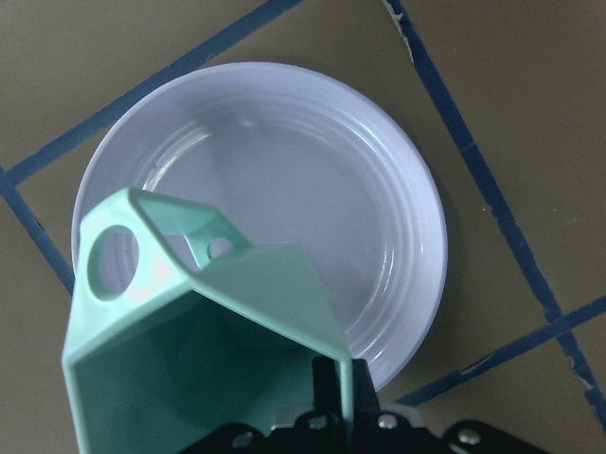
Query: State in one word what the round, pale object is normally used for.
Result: serving
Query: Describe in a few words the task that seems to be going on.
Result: moving a hollow mint-green object
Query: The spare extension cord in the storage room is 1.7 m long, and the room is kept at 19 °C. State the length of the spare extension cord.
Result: The spare extension cord is 1.7 m long.
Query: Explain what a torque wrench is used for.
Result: A torque wrench is used to tighten bolts or nuts to a set torque.
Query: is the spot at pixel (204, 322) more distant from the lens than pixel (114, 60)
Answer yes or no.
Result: No.
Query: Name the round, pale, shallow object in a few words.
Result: a pale plate
